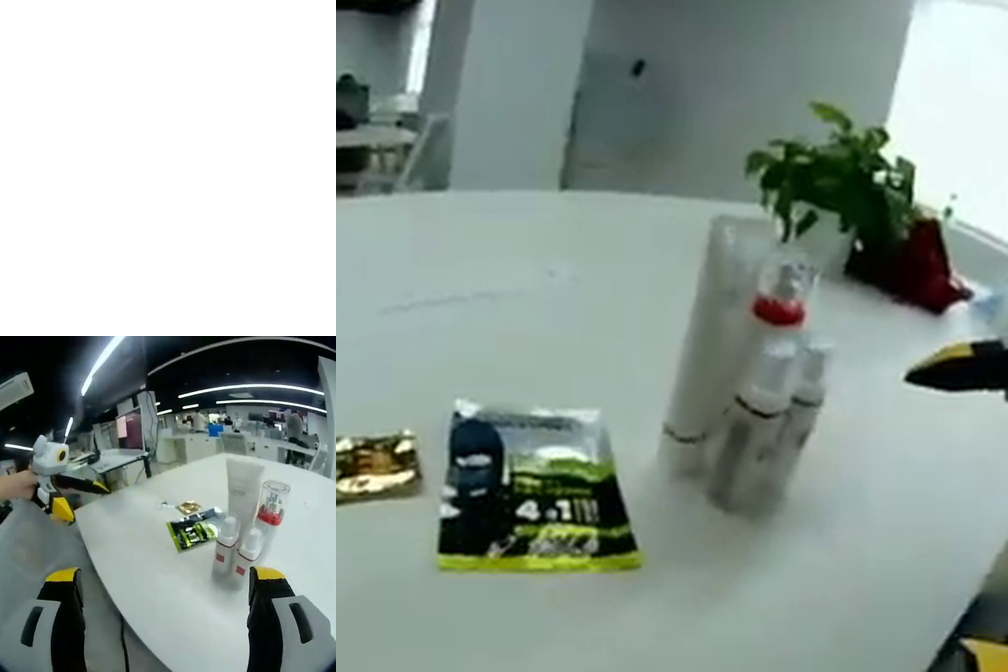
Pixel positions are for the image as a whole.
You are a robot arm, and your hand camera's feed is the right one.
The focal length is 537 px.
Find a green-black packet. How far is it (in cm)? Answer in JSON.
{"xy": [537, 491], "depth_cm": 34.4}
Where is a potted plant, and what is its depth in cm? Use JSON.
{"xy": [852, 185], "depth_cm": 91.0}
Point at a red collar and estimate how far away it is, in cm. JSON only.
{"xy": [776, 312], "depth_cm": 34.9}
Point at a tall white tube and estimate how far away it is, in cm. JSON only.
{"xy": [708, 344], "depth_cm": 33.3}
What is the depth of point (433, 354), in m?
0.475
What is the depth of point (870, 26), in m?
1.978
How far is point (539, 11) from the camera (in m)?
2.350
